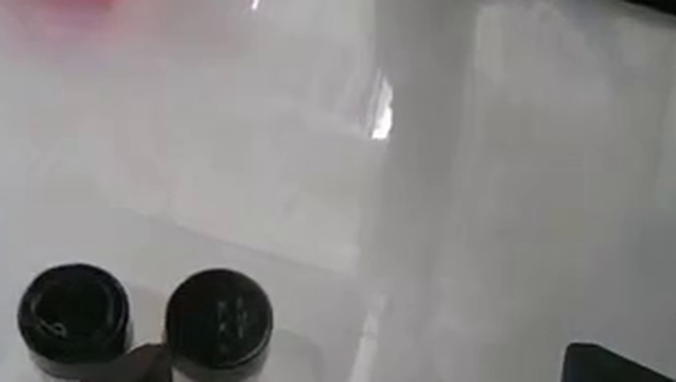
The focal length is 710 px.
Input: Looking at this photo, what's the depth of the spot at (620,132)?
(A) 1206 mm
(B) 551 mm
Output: (B)
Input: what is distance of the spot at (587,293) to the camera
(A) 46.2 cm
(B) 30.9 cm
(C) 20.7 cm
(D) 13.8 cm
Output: (A)
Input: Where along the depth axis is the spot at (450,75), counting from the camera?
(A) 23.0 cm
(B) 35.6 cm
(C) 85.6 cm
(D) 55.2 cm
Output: (D)
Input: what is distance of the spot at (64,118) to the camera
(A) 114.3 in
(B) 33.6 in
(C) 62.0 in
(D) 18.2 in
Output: (D)
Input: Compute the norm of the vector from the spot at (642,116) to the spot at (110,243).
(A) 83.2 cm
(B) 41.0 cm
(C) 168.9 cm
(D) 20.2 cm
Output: (B)
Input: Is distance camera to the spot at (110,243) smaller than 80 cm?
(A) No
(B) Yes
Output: (B)
